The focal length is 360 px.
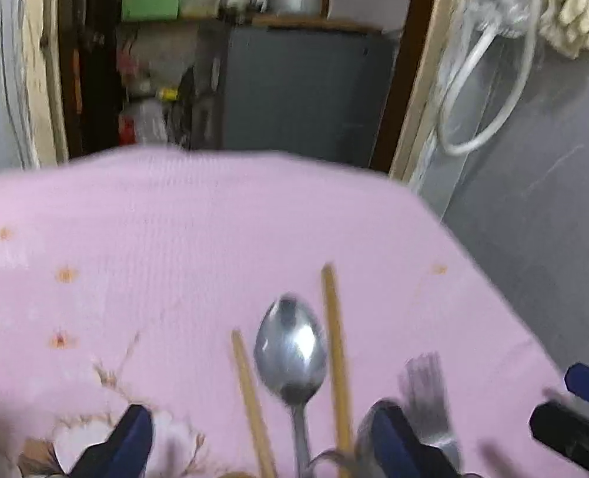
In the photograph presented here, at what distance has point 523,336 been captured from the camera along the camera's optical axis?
231 millimetres

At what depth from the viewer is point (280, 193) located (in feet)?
0.988

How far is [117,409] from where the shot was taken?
0.138 metres

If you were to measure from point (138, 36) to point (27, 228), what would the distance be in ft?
5.639

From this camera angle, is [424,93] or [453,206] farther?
[453,206]

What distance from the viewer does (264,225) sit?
10.44 inches

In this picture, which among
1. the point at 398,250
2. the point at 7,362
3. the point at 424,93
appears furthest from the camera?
the point at 424,93

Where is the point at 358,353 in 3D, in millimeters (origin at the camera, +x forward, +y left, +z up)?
(192, -36, -63)

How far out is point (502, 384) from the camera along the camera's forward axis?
190 millimetres

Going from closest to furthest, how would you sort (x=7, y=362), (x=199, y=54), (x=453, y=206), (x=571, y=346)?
1. (x=7, y=362)
2. (x=571, y=346)
3. (x=453, y=206)
4. (x=199, y=54)

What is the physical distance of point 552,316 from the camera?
0.521 meters

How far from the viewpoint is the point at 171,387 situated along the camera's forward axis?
0.154 meters

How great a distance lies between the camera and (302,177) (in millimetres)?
331

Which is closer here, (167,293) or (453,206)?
(167,293)

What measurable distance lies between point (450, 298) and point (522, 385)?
8.4 cm

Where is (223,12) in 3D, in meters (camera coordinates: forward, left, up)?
(1.085, 0.223, 0.821)

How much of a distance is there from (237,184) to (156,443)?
0.214m

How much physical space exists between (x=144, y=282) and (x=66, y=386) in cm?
7.9

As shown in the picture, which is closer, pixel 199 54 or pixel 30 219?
pixel 30 219

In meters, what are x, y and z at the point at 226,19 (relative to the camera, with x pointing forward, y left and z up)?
(0.876, 0.169, 0.634)

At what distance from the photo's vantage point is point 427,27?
0.606 metres

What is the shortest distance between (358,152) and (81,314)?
1.055m

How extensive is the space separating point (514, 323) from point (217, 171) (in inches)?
10.80
